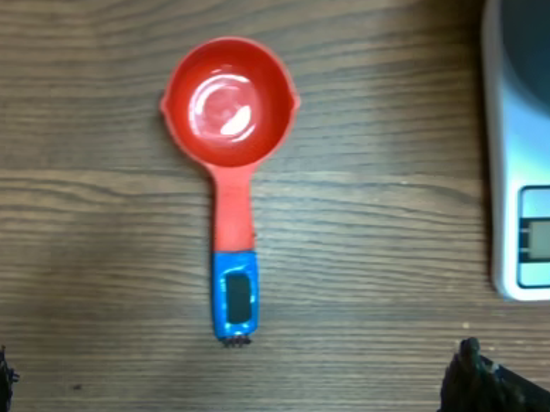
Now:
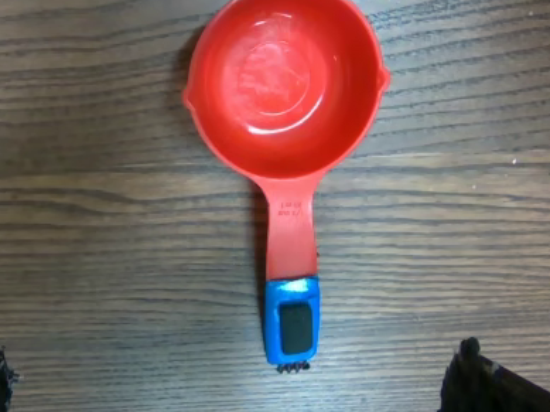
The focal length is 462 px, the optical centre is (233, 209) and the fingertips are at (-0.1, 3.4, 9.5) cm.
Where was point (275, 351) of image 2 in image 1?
[221, 321]
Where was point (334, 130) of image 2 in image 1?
[264, 136]
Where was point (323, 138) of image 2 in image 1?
[258, 145]
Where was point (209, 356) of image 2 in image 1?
[167, 330]
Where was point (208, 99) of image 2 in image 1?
[178, 108]
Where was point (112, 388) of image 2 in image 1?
[81, 357]
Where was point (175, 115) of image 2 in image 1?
[156, 134]
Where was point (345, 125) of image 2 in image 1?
[271, 131]
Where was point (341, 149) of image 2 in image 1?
[269, 147]
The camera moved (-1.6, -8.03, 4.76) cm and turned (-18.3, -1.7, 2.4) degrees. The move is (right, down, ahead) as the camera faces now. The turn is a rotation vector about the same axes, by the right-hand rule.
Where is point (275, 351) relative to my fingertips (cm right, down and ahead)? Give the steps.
Same point in image 1: (221, 321)
Lens distortion: small
With the camera's turn undone = (221, 321) rotated by (18.3, 1.7, -2.4) degrees = (236, 171)
Disparity in y = 171 − 351 = -180 px
Pixels from centre = 171 − 209 = -38 px
Depth = (focal length × move down − pixels from centre × move ahead) ÷ disparity = (462 × (-8.03) − (-38) × 4.76) ÷ (-180) = (-3709.86 − (-180.88)) ÷ (-180) = -3528.98 ÷ (-180) = 19.6 cm
Right of the camera = (x − centre x) × depth ÷ focal length = (275 − 233) × 19.6 ÷ 462 = 1.8 cm
Down from the camera = (y − centre y) × depth ÷ focal length = (351 − 209) × 19.6 ÷ 462 = 6.0 cm
From the fingertips = (right, down, depth) − fingertips = (1.8, 6.0, 19.6) − (-0.1, 3.4, 9.5) = (1.9, 2.6, 10.1) cm
If I closed now, would that point be between the fingertips? no
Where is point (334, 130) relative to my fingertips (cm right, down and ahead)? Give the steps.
Same point in image 1: (264, 136)
Lens distortion: small
With the camera's turn undone = (264, 136) rotated by (18.3, 1.7, -2.4) degrees = (275, -31)
Disparity in y = -31 − 130 = -161 px
Pixels from centre = -31 − 209 = -240 px
Depth = (focal length × move down − pixels from centre × move ahead) ÷ disparity = (462 × (-8.03) − (-240) × 4.76) ÷ (-161) = (-3709.86 − (-1142.4)) ÷ (-161) = -2567.46 ÷ (-161) = 15.9 cm
Right of the camera = (x − centre x) × depth ÷ focal length = (334 − 233) × 15.9 ÷ 462 = 3.5 cm
Down from the camera = (y − centre y) × depth ÷ focal length = (130 − 209) × 15.9 ÷ 462 = -2.7 cm
From the fingertips = (right, down, depth) − fingertips = (3.5, -2.7, 15.9) − (-0.1, 3.4, 9.5) = (3.6, -6.1, 6.4) cm
If I closed now, would that point be between the fingertips? no
